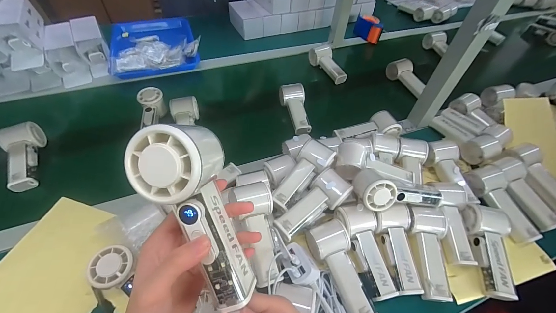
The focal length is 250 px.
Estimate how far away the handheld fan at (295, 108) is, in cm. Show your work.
Edges: (289, 84), (299, 135)
Physical size ≈ 13.1 cm
Size in the image = √((299 − 289)² + (135 − 84)²) = 52 px
Depth = focal length × physical size / size in the image = 250 × 13.1 / 52 = 63.0 cm
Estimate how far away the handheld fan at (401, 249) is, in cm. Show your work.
Edges: (396, 203), (412, 295)
Physical size ≈ 15.4 cm
Size in the image = √((412 − 396)² + (295 − 203)²) = 93 px
Depth = focal length × physical size / size in the image = 250 × 15.4 / 93 = 41.4 cm
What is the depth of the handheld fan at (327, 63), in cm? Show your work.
Edges: (315, 47), (337, 85)
Physical size ≈ 13.6 cm
Size in the image = √((337 − 315)² + (85 − 47)²) = 44 px
Depth = focal length × physical size / size in the image = 250 × 13.6 / 44 = 77.3 cm
